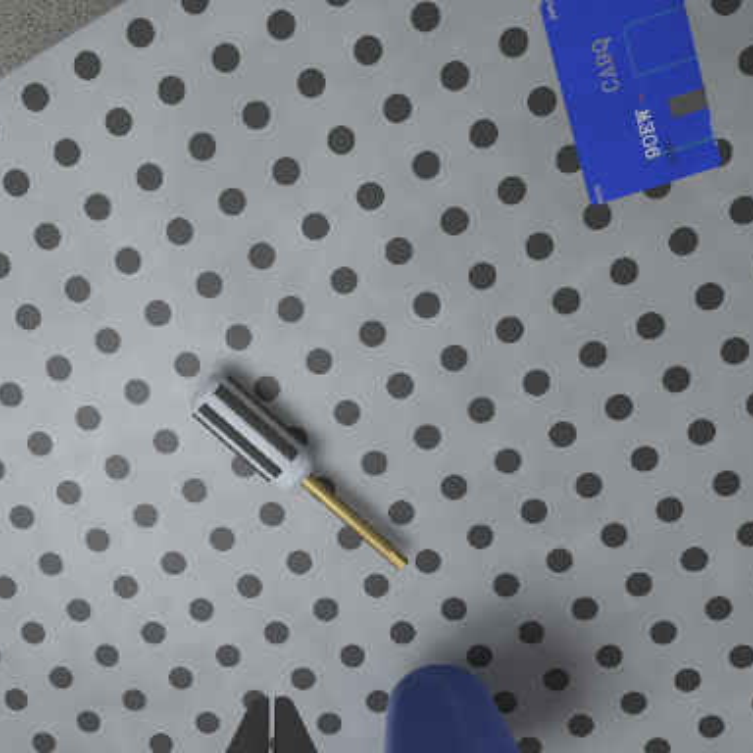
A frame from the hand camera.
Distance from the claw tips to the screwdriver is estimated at twenty-seven centimetres.
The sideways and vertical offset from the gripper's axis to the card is fifteen centimetres to the right and ten centimetres up.
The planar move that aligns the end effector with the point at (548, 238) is twelve centimetres to the right and four centimetres up.
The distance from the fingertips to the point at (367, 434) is twenty-nine centimetres.
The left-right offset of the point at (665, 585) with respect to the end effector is eighteen centimetres to the right.
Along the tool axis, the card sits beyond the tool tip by twenty-eight centimetres.
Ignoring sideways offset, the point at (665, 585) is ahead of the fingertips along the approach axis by twenty-eight centimetres.
